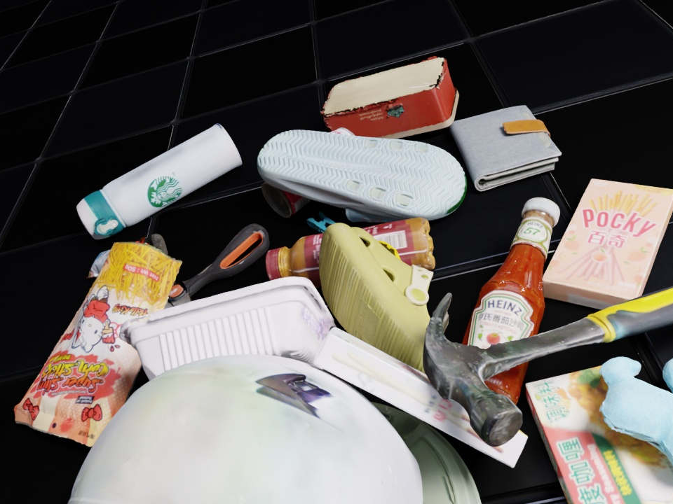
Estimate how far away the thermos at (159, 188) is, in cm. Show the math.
Edge pixels: (83, 225), (234, 142)
True span across the line of sight ≈ 23.5 cm
Apparent span = √((234 − 83)² + (225 − 142)²) = 172 px
Focal length ≈ 640 px
Distance = focal length × true span ÷ apparent span = 640 × 23.5 ÷ 172 = 87.4 cm
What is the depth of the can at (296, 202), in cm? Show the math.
Edge pixels: (266, 201), (354, 135)
True span across the line of sight ≈ 14.0 cm
Apparent span = √((354 − 266)² + (201 − 135)²) = 110 px
Distance = focal length × true span ÷ apparent span = 640 × 14.0 ÷ 110 = 81.5 cm
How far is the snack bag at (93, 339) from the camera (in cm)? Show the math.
Edge pixels: (162, 251), (51, 434)
True span across the line of sight ≈ 22.4 cm
Apparent span = √((162 − 51)² + (434 − 251)²) = 214 px
Distance = focal length × true span ÷ apparent span = 640 × 22.4 ÷ 214 = 67.0 cm
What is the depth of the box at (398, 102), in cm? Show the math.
Edge pixels: (325, 124), (456, 89)
True span across the line of sight ≈ 18.0 cm
Apparent span = √((456 − 325)² + (124 − 89)²) = 136 px
Distance = focal length × true span ÷ apparent span = 640 × 18.0 ÷ 136 = 84.7 cm
